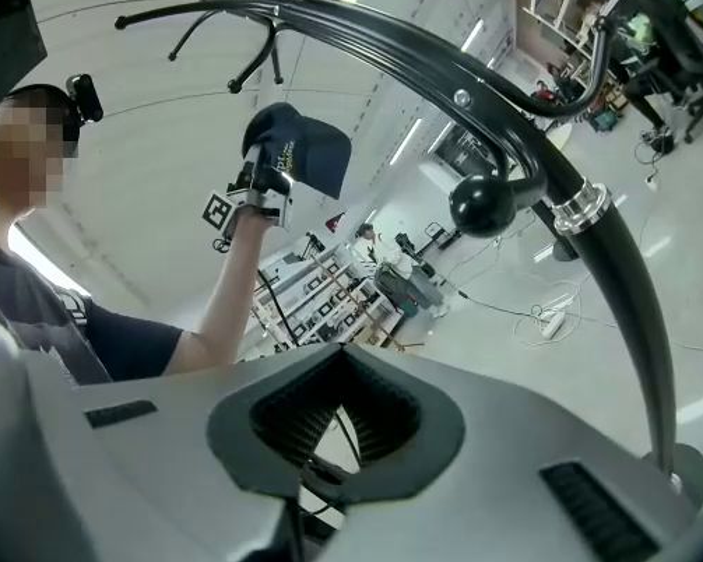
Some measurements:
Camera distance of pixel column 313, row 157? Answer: 0.34 metres
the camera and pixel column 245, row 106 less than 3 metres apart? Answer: yes
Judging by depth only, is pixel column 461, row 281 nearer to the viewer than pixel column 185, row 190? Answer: no
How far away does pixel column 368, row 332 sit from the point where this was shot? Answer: 3.27 metres
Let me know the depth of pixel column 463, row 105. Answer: 0.11 metres
